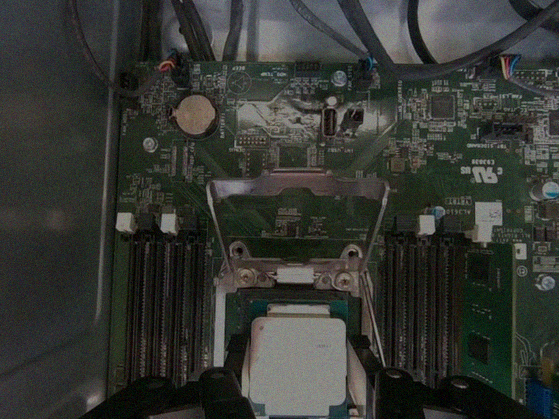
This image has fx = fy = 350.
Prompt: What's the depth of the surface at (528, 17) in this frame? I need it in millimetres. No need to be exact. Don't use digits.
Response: one hundred sixty-four millimetres

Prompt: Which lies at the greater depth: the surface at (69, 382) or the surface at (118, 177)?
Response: the surface at (118, 177)

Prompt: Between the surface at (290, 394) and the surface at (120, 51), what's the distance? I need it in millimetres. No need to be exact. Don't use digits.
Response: one hundred eighty-six millimetres

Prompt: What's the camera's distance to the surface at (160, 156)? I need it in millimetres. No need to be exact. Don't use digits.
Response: one hundred seventy-four millimetres

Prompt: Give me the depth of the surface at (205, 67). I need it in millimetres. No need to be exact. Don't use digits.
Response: one hundred seventy-seven millimetres

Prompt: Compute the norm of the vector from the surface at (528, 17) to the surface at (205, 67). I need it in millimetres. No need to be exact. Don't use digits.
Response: one hundred fifty-nine millimetres

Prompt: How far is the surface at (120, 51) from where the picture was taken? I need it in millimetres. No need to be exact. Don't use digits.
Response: one hundred seventy-five millimetres

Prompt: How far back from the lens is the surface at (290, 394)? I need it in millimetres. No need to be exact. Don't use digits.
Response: one hundred fifty-five millimetres

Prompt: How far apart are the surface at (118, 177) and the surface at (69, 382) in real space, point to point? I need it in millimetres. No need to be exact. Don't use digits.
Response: ninety-five millimetres

